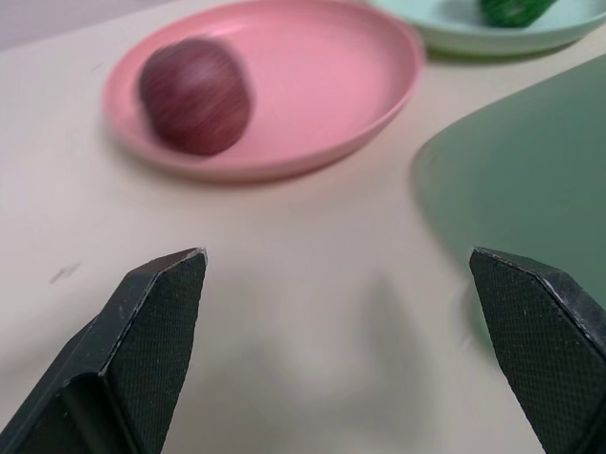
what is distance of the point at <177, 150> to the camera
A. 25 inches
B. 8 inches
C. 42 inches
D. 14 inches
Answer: B
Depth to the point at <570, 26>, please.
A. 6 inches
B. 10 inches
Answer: B
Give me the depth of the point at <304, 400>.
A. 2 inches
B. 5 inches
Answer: B
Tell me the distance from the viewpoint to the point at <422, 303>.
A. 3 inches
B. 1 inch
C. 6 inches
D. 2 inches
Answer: C
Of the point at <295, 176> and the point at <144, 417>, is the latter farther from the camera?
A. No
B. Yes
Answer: A
